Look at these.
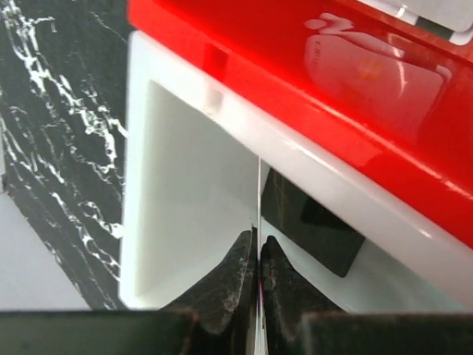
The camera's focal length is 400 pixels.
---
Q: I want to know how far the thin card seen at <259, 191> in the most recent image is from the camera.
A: about 19 cm
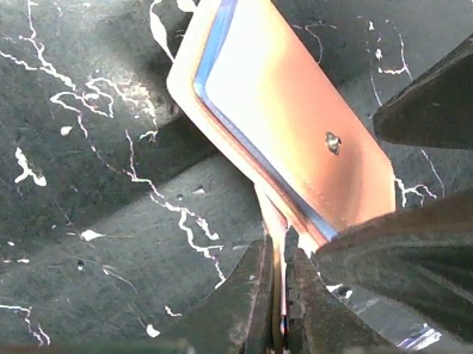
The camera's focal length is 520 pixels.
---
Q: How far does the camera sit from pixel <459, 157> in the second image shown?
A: about 27 cm
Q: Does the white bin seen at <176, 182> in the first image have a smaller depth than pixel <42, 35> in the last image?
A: yep
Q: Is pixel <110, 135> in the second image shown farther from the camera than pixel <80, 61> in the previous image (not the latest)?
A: nope
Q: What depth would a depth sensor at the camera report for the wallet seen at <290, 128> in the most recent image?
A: about 17 cm
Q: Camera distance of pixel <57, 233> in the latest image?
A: about 20 cm
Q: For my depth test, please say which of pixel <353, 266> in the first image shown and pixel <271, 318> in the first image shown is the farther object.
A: pixel <353, 266> in the first image shown
